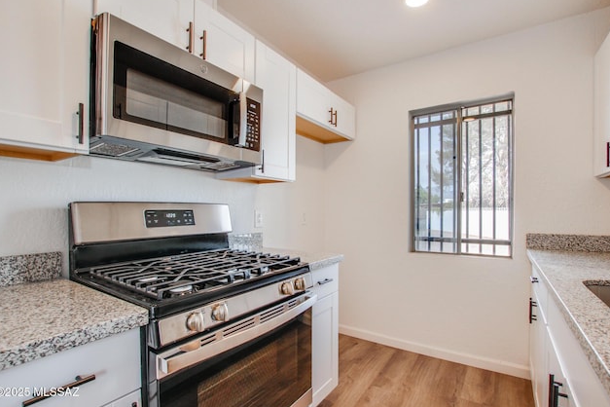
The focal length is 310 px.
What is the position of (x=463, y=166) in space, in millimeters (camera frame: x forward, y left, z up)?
(2540, -1285, 303)

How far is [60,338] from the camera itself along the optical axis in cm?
71

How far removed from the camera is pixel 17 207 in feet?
3.83

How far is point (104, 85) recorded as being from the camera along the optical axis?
1.08 meters

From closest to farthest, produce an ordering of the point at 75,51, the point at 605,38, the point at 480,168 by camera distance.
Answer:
the point at 75,51
the point at 605,38
the point at 480,168

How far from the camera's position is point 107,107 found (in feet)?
3.54

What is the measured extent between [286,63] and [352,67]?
1.04m

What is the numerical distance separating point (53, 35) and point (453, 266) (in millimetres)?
2696

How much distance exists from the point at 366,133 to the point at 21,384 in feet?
8.91

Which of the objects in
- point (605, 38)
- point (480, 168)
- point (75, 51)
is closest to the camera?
point (75, 51)

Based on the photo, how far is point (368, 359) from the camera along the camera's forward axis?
97.2 inches

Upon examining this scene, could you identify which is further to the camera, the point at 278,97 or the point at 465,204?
the point at 465,204

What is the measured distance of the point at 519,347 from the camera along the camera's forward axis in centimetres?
223

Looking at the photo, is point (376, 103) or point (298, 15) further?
point (376, 103)

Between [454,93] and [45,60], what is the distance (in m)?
2.55

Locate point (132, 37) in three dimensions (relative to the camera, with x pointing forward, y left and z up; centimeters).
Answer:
(115, 63, 61)

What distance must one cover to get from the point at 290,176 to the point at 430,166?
53.4 inches

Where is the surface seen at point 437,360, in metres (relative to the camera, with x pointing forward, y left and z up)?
(2.46, -1.04, -1.23)

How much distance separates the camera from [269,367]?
130 cm

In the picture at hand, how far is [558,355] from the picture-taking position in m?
1.09

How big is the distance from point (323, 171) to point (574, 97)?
1954 mm

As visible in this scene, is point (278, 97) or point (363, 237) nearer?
point (278, 97)

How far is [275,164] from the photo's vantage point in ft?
6.20
